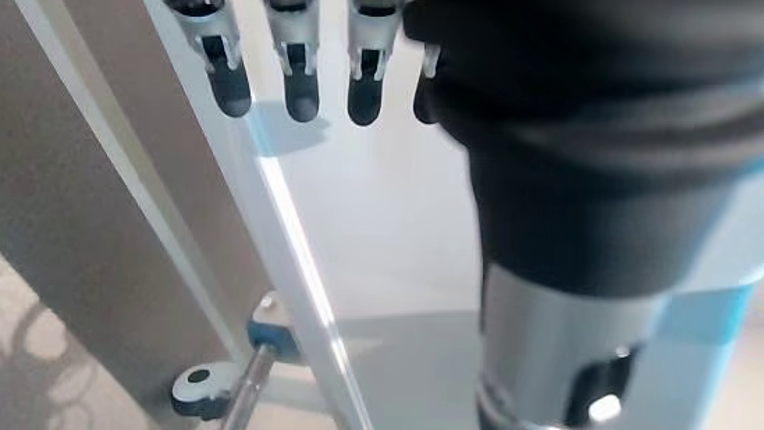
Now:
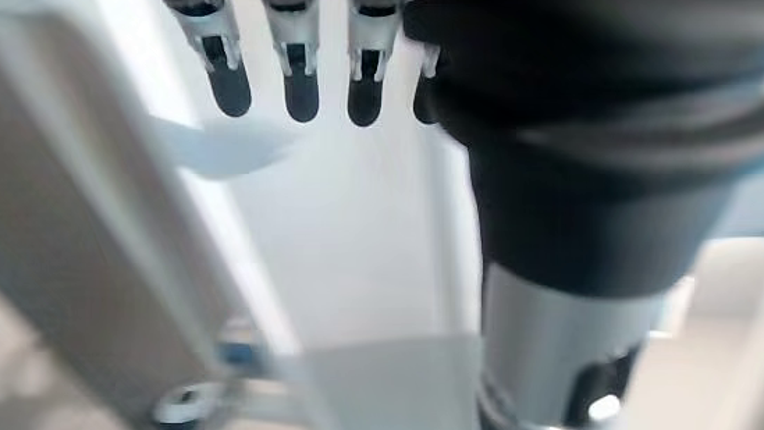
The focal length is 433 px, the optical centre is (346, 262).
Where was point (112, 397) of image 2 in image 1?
[130, 371]
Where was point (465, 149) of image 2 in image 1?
on the gripper
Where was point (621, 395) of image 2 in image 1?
on the gripper
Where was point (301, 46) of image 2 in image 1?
on the gripper
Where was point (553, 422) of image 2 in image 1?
on the gripper
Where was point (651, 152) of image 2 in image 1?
on the gripper
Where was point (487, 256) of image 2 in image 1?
on the gripper
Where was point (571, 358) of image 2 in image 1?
on the gripper
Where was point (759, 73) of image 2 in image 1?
on the gripper
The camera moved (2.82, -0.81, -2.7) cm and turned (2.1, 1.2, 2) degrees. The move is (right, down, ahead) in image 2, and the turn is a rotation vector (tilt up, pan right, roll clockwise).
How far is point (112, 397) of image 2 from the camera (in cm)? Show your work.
Same point in image 1: (130, 371)
Lens distortion: small
Without the rotation = (130, 371) rotated by (-2.1, -1.2, -2) degrees = (121, 397)
Shift in x = 121 - 112 = 9 px, too small to triangulate
Depth: about 67.0 cm
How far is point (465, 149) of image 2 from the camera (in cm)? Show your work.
Same point in image 1: it moves with the camera, so can't triangulate
Depth: about 6.5 cm
